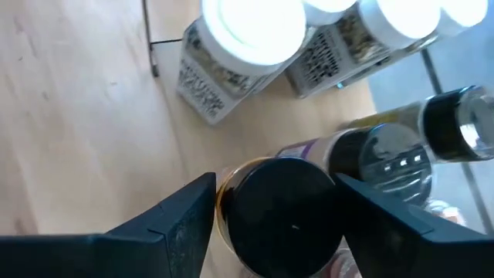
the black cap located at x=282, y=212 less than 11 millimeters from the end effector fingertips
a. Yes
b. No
b.
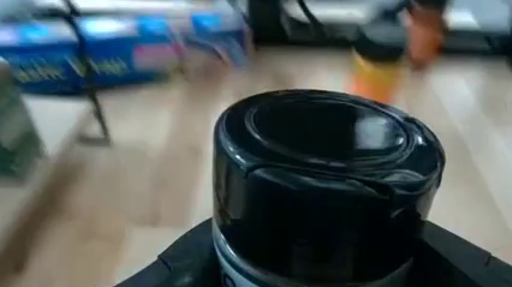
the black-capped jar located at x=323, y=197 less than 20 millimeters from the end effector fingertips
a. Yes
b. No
b.
